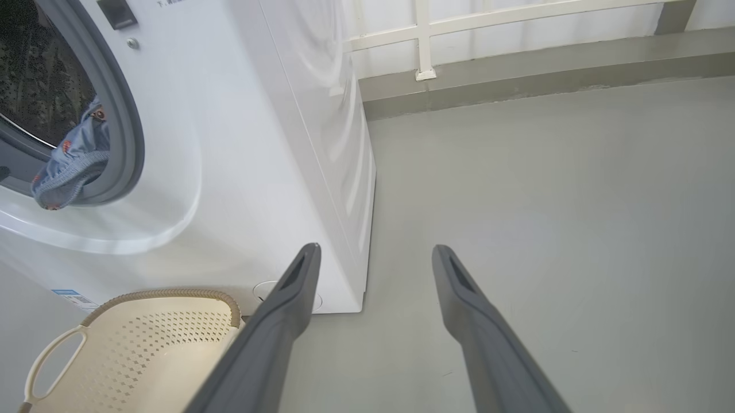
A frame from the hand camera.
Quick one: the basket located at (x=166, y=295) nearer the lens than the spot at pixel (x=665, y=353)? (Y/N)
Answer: N
